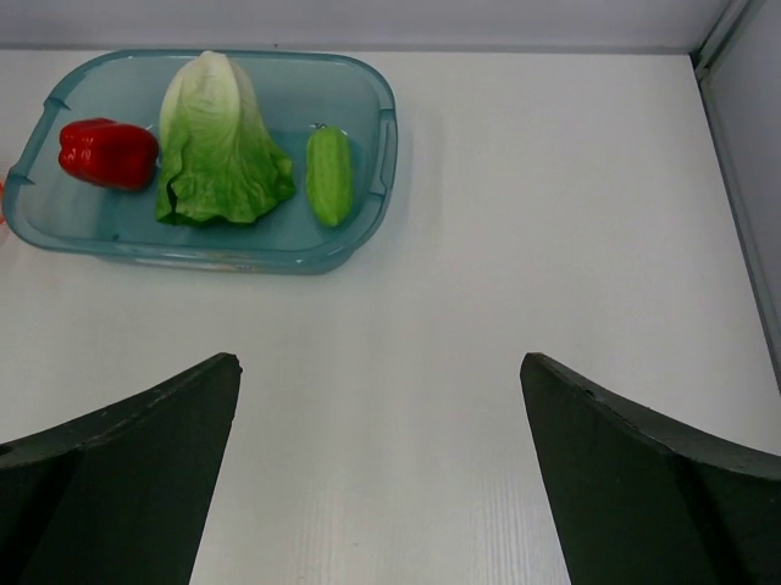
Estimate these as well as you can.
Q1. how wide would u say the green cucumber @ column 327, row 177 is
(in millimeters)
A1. Best guess: 49 millimeters.

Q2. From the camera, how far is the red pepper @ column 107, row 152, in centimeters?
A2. That's 47.4 centimeters.

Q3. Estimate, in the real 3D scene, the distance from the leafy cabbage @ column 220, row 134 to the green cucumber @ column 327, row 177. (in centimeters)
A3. Just about 10.8 centimeters.

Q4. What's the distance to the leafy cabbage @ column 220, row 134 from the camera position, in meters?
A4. It's 0.450 meters away.

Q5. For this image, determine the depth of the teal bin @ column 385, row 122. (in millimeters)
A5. Looks like 466 millimeters.

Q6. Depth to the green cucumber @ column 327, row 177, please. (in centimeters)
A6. I'd say 48.0 centimeters.

